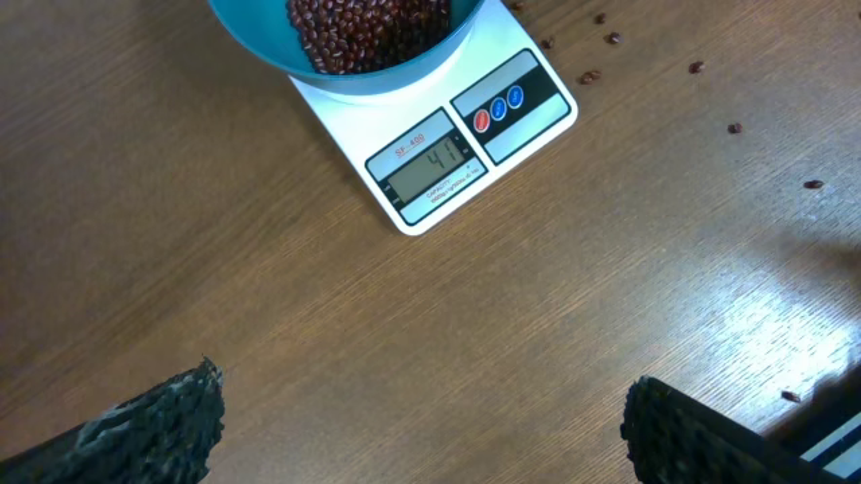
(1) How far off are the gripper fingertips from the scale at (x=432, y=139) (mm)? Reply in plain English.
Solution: Straight-line range from the fingertips to the scale at (x=432, y=139): 233 millimeters.
